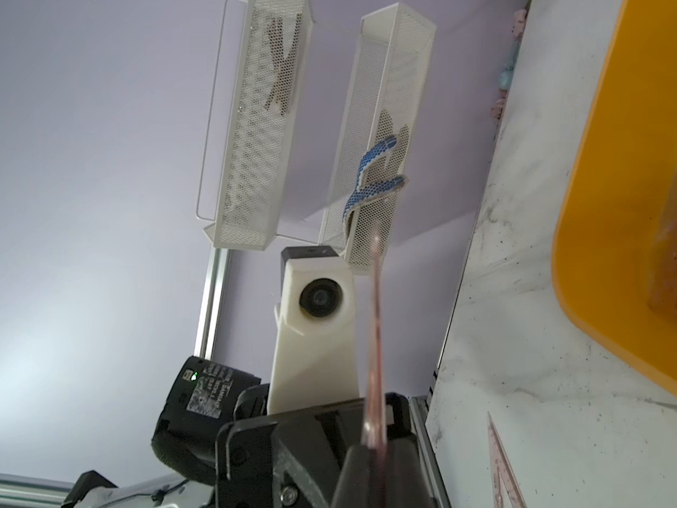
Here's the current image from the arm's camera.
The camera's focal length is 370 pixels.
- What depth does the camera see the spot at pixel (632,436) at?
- About 21.7 centimeters from the camera.
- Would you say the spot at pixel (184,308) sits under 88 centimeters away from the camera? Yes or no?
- Yes
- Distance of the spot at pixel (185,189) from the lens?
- 65.0 centimeters, roughly.
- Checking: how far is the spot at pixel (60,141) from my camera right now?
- That's 63.9 centimeters.
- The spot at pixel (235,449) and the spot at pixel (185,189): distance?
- Looks like 54.6 centimeters.
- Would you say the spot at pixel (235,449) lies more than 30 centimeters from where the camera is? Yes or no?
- No
